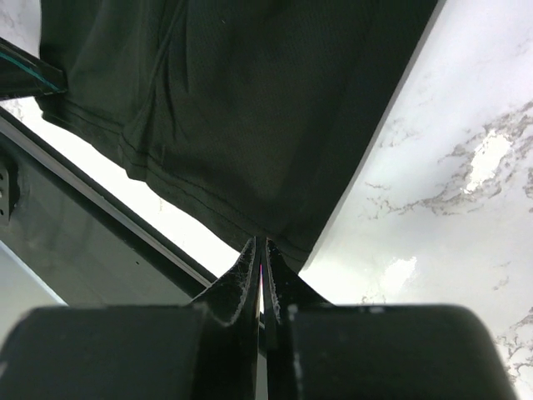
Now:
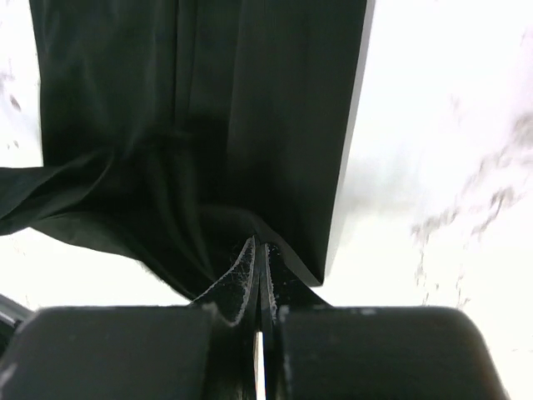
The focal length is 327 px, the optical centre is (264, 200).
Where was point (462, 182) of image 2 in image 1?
out of view
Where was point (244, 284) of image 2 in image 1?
on the gripper
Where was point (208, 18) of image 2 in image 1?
out of view
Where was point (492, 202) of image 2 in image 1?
out of view
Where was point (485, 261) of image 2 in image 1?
out of view
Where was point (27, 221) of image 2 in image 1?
out of view
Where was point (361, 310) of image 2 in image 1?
on the gripper
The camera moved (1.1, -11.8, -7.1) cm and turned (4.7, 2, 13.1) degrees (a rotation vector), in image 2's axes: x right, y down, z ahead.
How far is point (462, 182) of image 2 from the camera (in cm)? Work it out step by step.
In image 1: out of view, so can't triangulate
Depth by eye ≈ 14.9 cm
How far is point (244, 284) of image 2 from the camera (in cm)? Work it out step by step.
In image 1: it moves with the camera, so can't triangulate
Depth by eye ≈ 9.2 cm
